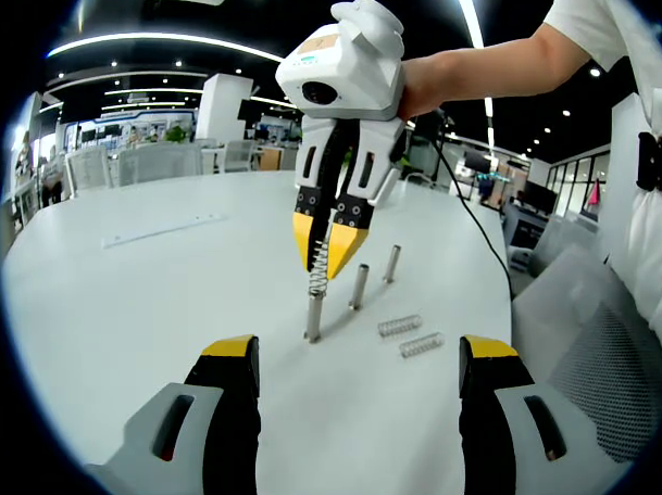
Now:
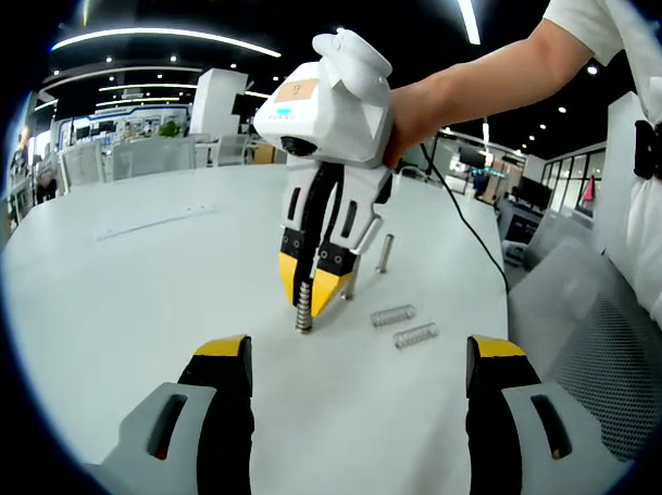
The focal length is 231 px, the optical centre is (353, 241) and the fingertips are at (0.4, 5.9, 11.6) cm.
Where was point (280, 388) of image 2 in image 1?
[288, 394]
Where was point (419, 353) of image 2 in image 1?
[424, 363]
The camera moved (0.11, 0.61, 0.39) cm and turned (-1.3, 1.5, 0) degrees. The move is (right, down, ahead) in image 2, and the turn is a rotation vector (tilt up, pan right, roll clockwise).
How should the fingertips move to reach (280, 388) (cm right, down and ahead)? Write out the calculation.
Match in image 1: (288, 394)
Lens distortion: too large to triangulate
Depth by eye: about 14.4 cm
Right of the camera: about -5.6 cm
Down from the camera: about 11.3 cm
From the fingertips = (right, down, depth) - fingertips = (-5.6, 11.3, 14.4) - (0.4, 5.9, 11.6) = (-6.0, 5.4, 2.8) cm
Between the fingers? no
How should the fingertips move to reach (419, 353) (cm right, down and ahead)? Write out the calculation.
Match in image 1: (424, 363)
Lens distortion: too large to triangulate
Depth by eye: about 20.4 cm
Right of the camera: about 6.5 cm
Down from the camera: about 11.3 cm
From the fingertips = (right, down, depth) - fingertips = (6.5, 11.3, 20.4) - (0.4, 5.9, 11.6) = (6.1, 5.4, 8.8) cm
Between the fingers? no
